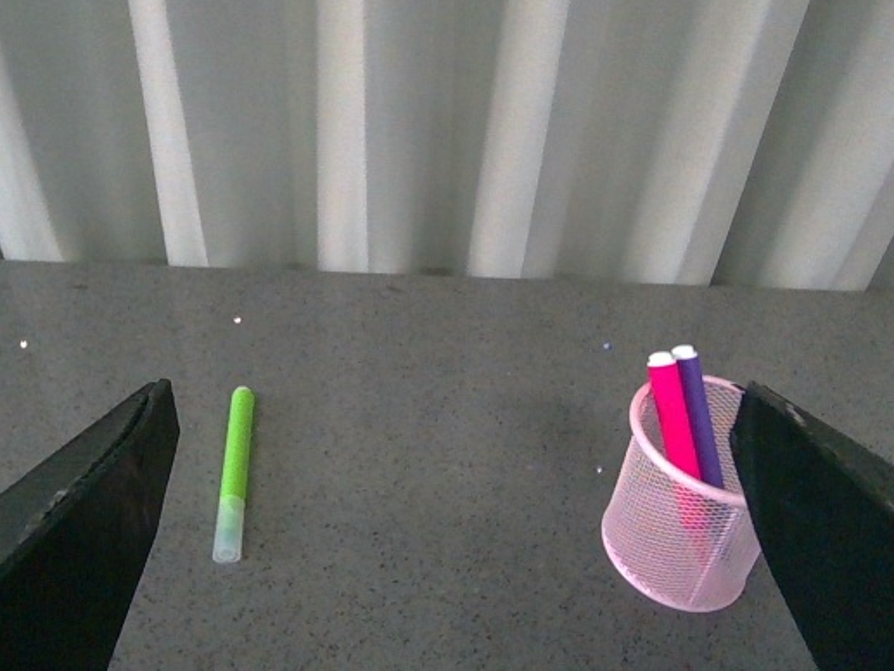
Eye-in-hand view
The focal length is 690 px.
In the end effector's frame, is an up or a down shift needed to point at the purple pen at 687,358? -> down
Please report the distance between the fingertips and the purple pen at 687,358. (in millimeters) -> 315
